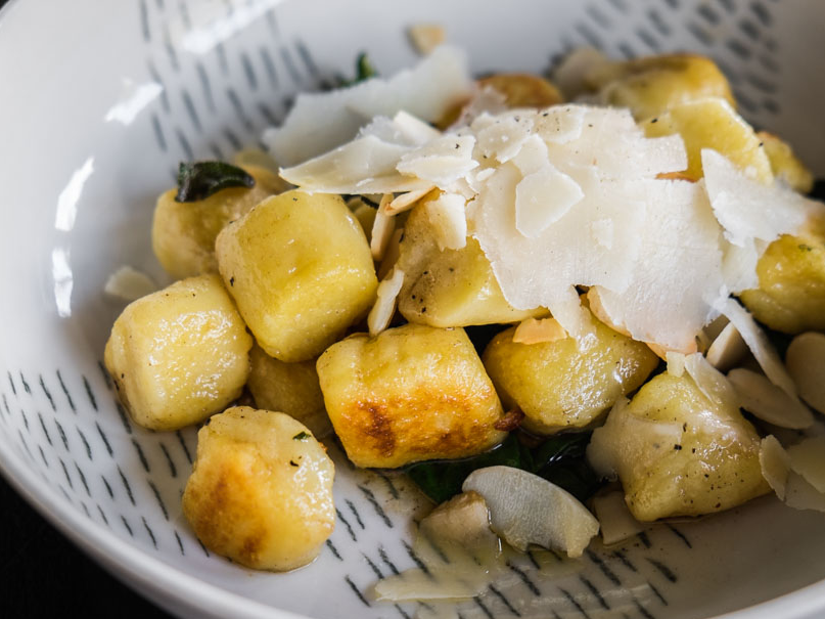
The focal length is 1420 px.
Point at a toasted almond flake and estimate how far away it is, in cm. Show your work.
Position in the image: (760, 346)
Edges: (727, 300), (797, 399)
Span in the image = √((797 − 727)² + (399 − 300)²) = 121 px
Physical span ≈ 2.0 cm
Depth = focal length × physical span ÷ span in the image = 1420 × 2.0 ÷ 121 = 23.5 cm
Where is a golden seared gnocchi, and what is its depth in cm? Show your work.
Position in the image: (409, 396)
Edges: (323, 384), (503, 411)
Span in the image = √((503 − 323)² + (411 − 384)²) = 182 px
Physical span ≈ 2.9 cm
Depth = focal length × physical span ÷ span in the image = 1420 × 2.9 ÷ 182 = 22.6 cm
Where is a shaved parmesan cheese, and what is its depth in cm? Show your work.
Position in the image: (368, 104)
Edges: (267, 145), (466, 70)
Span in the image = √((466 − 267)² + (145 − 70)²) = 213 px
Physical span ≈ 4.0 cm
Depth = focal length × physical span ÷ span in the image = 1420 × 4.0 ÷ 213 = 26.7 cm
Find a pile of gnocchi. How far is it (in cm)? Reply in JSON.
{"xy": [555, 344], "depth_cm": 22.8}
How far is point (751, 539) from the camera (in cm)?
22.2
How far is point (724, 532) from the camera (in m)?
0.224
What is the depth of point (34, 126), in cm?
24.7
